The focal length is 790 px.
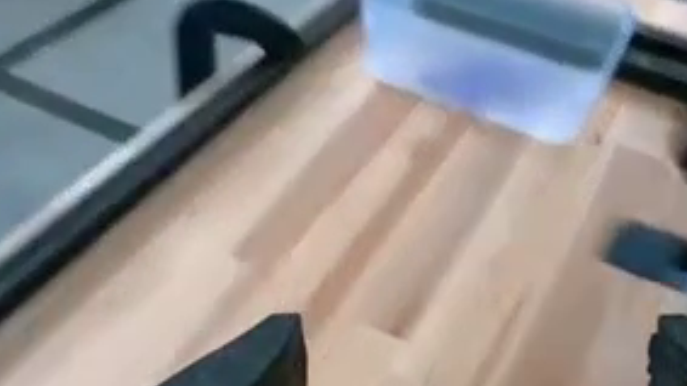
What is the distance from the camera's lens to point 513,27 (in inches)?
25.29

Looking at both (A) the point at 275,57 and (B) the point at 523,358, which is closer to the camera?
(B) the point at 523,358

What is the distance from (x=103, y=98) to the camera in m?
2.080

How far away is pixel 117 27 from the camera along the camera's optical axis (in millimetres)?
2357

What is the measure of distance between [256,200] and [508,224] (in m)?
0.159

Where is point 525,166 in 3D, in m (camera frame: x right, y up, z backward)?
(0.127, 0.018, -0.539)

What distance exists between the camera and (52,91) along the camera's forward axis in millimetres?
2084

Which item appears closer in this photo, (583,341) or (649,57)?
(583,341)

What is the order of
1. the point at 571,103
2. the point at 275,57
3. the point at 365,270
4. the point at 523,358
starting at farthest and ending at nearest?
the point at 275,57
the point at 571,103
the point at 365,270
the point at 523,358

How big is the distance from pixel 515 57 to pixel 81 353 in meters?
0.343

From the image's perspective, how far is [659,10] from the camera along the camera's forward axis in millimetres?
713

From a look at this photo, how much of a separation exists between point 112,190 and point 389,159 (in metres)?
0.178

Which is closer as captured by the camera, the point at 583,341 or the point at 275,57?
the point at 583,341

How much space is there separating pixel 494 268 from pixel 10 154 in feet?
5.455

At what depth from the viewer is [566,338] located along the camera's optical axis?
42.4 cm

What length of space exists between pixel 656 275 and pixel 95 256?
0.302 meters

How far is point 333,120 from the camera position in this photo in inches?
22.32

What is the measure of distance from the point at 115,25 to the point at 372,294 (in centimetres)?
211.1

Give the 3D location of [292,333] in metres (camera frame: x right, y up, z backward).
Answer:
(-0.006, -0.017, -0.097)

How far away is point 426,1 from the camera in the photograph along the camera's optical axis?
2.202ft

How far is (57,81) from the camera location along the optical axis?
2126mm

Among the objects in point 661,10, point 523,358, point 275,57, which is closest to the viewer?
point 523,358

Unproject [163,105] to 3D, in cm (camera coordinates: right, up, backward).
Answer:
(-45.2, 22.1, -206.2)
